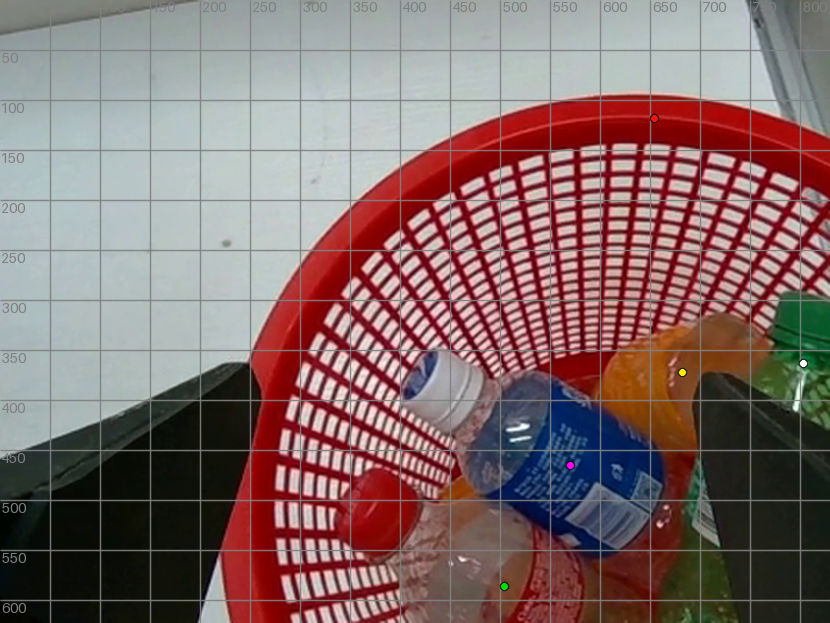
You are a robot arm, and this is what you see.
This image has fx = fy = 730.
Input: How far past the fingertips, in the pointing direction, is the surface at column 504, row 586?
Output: 0.006 m
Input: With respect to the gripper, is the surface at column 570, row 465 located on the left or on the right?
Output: Right
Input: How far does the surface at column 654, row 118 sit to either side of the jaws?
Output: 0.059 m right
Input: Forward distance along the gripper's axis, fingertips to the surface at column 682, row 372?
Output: 0.100 m
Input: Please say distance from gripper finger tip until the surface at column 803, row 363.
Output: 0.154 m
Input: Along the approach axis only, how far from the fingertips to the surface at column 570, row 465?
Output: 0.054 m
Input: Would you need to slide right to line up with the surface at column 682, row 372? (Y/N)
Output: Y
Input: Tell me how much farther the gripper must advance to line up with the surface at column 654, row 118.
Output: 0.135 m
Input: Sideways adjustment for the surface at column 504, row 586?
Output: 0.006 m right
